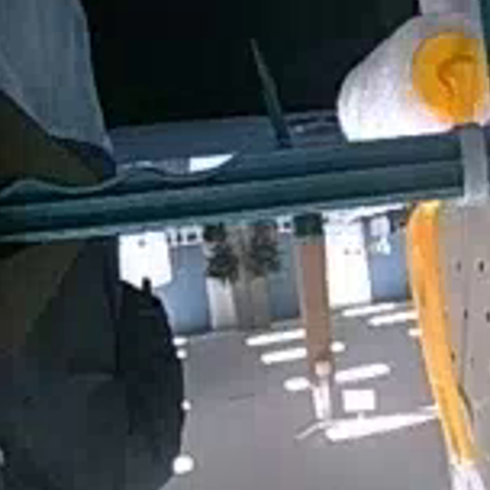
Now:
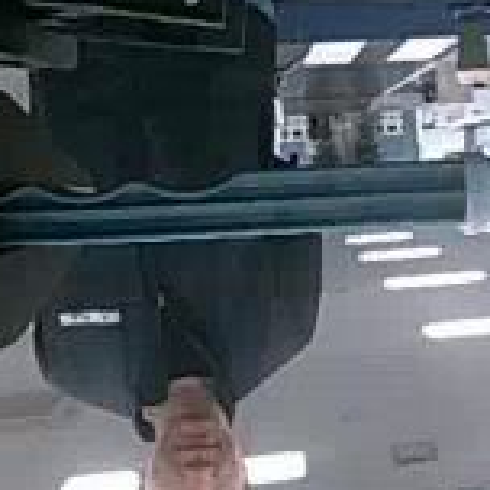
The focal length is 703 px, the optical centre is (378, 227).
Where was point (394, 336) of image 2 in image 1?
[292, 445]
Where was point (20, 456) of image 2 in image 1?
out of view
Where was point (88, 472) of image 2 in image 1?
out of view
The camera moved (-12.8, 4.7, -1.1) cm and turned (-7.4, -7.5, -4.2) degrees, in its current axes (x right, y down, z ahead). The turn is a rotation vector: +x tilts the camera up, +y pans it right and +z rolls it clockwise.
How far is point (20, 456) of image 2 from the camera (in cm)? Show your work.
In image 1: out of view, so can't triangulate
Depth by eye ≈ 366.1 cm
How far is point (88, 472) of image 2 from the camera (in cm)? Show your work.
In image 1: out of view, so can't triangulate
Depth by eye ≈ 359.0 cm
